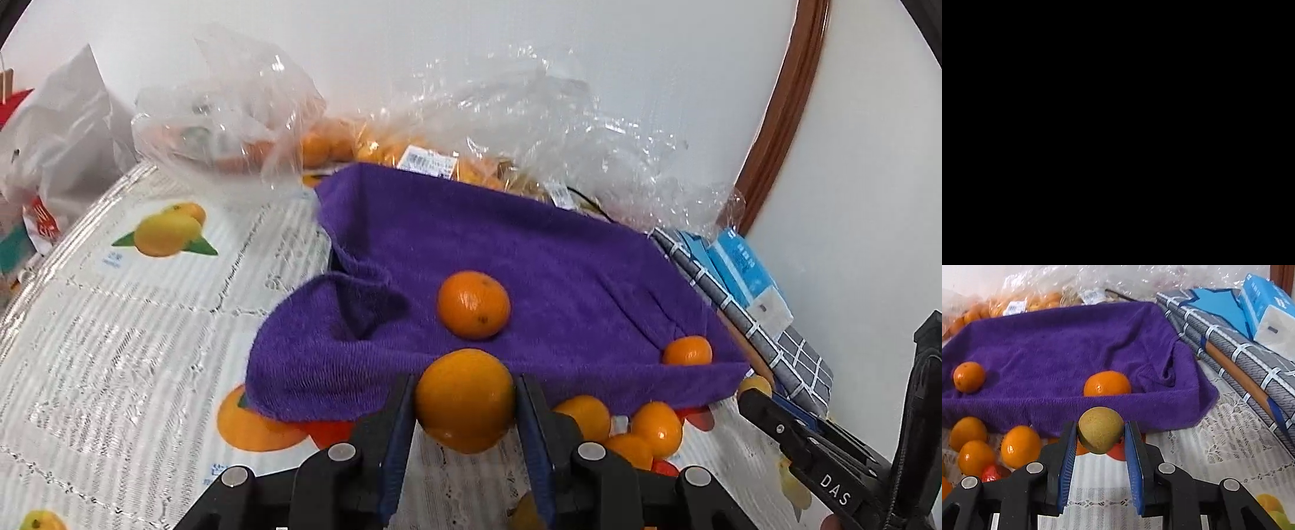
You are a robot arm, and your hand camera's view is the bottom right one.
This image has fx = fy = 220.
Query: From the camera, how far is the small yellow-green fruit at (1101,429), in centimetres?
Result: The camera is 11.2 centimetres from the small yellow-green fruit at (1101,429).
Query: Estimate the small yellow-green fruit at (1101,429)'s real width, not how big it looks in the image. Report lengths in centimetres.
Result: Around 2.7 centimetres, I'd say.
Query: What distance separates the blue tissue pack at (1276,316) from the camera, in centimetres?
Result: Roughly 18.8 centimetres from the viewpoint.
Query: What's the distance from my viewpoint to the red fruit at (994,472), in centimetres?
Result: The red fruit at (994,472) sits about 13.2 centimetres away.
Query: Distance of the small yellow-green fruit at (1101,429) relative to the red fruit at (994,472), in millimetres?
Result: Around 91 millimetres.
